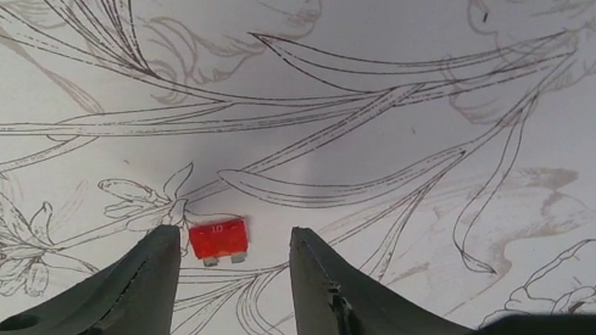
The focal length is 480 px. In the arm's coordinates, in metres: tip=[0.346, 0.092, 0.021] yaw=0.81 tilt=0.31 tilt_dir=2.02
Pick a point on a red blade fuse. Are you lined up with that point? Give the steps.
Red blade fuse: at (215, 241)
Spot straight below the gripper: (220, 211)
Offset right in the image ≈ -0.002 m
Offset up in the image ≈ -0.011 m
Image right, in the arm's axes = (cos(yaw), sin(yaw)) = (cos(0.81), sin(0.81)) = (0.689, 0.724)
Image up, in the arm's axes = (-sin(yaw), cos(yaw)) = (-0.724, 0.689)
Move = offset right × image right + offset up × image up = -0.002 × (0.689, 0.724) + (-0.011) × (-0.724, 0.689) = (0.007, -0.009) m
New position = tip + move = (0.346, 0.092) + (0.007, -0.009) = (0.353, 0.083) m
Length of the move = √(0.007² + (-0.009)²) = 0.011 m
Lined up (within 0.02 m)? 0.011 < 0.02, so yes
